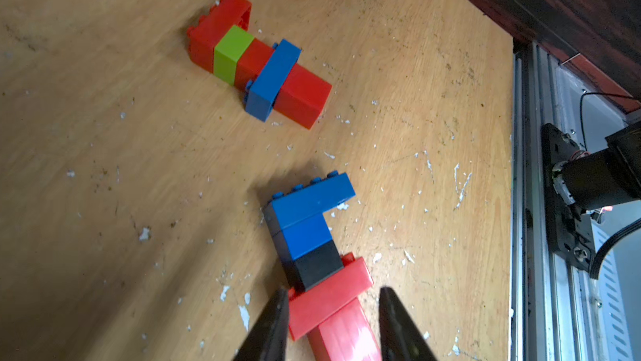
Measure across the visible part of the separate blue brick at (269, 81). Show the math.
Physical size: about 6.9 cm
Opposite edges: (252, 115), (289, 42)
Size in pixels = sqrt((289 - 252)^2 + (115 - 42)^2) = 82 px
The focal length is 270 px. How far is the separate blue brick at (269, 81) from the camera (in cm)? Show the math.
Distance = focal length * physical size / size in pixels = 270 * 6.9 / 82 = 22.7 cm
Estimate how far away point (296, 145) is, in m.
0.238
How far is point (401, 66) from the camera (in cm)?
34.2
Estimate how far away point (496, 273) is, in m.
0.274
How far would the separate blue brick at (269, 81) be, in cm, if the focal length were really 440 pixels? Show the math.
Distance = focal length * physical size / size in pixels = 440 * 6.9 / 82 = 37.0 cm
